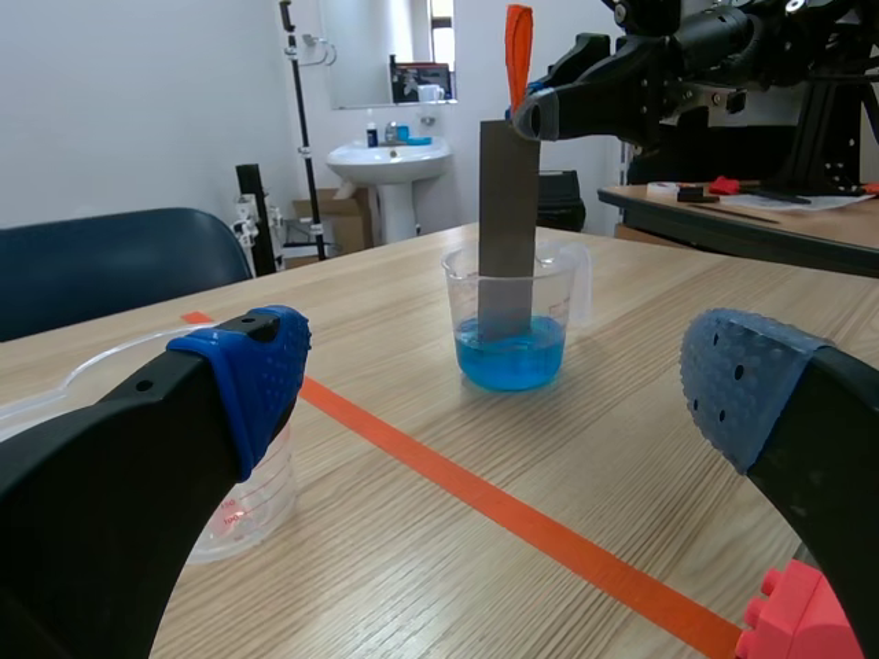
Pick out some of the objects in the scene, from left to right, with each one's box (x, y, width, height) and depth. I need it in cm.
dark blue chair: [0, 209, 251, 131], 65.8 cm
clear plastic measuring cup: [0, 325, 295, 238], 24.6 cm
black tripod stand: [280, 0, 47, 261], 161.0 cm
cardboard box: [294, 188, 80, 67], 268.4 cm
wall mirror: [321, 0, 135, 108], 298.7 cm
white pedestal sink: [327, 137, 125, 106], 244.0 cm
clear plastic measuring cup: [442, 242, 150, 149], 35.0 cm
white tape roll: [647, 183, 33, 15], 109.1 cm
red toy block: [709, 176, 31, 19], 105.0 cm
red toy block: [736, 560, 128, 99], 16.0 cm

